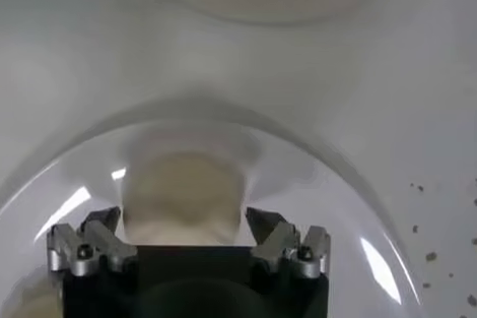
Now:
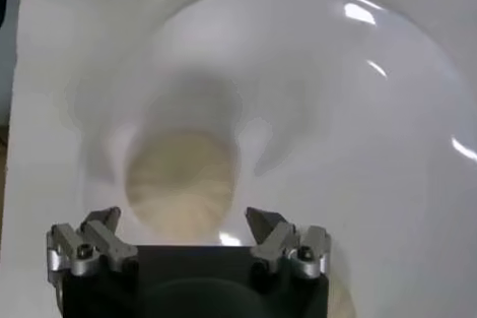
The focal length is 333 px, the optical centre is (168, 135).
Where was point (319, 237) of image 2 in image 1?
on the gripper
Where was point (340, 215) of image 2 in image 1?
out of view
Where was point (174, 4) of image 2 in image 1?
[63, 136]
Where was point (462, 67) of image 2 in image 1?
[378, 192]
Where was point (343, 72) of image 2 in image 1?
hidden
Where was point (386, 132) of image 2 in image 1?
hidden
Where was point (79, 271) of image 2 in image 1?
on the gripper
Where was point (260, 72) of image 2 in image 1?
[155, 211]
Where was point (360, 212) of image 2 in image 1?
out of view
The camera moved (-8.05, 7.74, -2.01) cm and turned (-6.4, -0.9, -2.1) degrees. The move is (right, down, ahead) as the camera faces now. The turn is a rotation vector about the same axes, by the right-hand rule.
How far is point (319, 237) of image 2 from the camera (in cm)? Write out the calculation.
Match in image 1: it moves with the camera, so can't triangulate
Estimated depth ~ 16.2 cm
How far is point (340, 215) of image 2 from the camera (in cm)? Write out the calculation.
Match in image 1: out of view, so can't triangulate
Estimated depth ~ 26.7 cm
